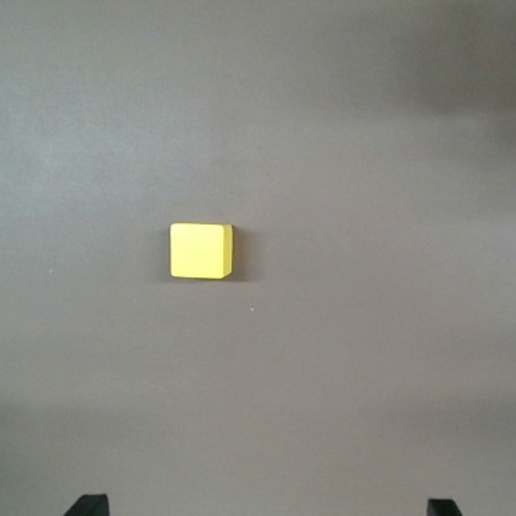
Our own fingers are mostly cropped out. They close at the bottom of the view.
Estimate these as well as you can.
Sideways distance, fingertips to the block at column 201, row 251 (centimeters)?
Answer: The left/right gap between the gripper fingers and the block at column 201, row 251 measures 8.5 cm left.
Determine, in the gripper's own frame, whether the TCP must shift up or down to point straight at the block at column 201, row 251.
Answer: To aim directly at the block at column 201, row 251, the end effector must shift, in its own frame, up.
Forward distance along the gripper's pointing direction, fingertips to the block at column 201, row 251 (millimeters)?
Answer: Along the tool axis, the block at column 201, row 251 sits beyond the tool tip by 345 mm.
